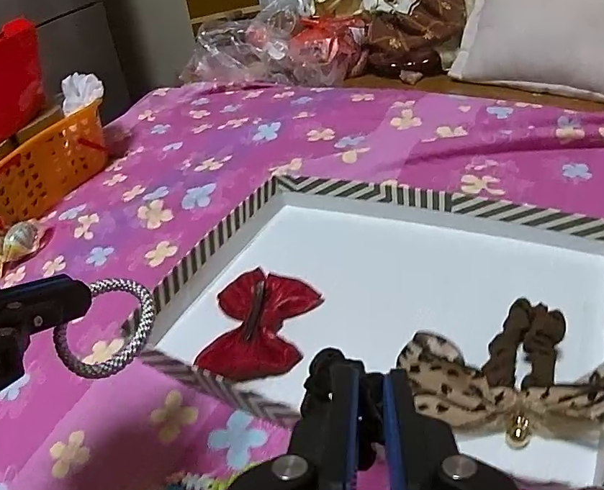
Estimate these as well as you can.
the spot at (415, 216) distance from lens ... 14.7 in.
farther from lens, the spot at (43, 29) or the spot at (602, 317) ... The spot at (43, 29).
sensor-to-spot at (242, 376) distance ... 11.1 in.
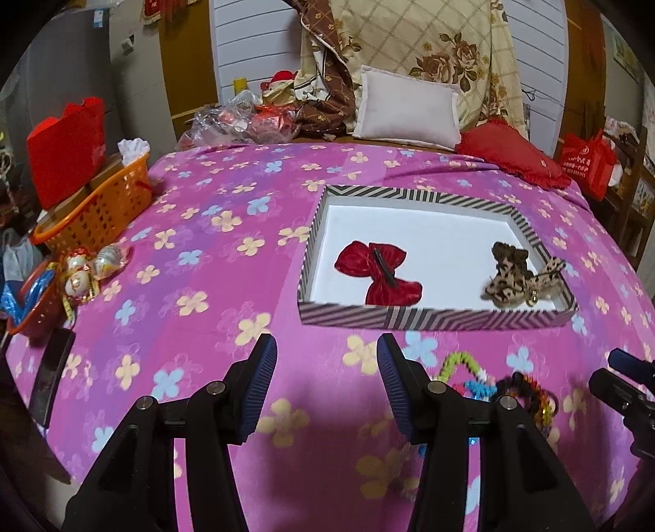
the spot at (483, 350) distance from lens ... 7.9 in.
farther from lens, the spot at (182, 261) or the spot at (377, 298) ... The spot at (182, 261).
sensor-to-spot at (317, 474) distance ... 5.4 in.
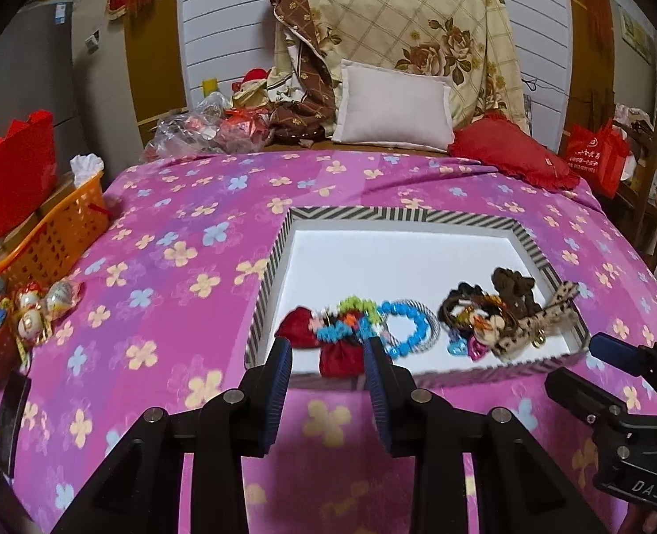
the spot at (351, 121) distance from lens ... 30.6 in.
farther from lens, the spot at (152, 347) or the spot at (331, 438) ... The spot at (152, 347).
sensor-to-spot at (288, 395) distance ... 7.6 in.
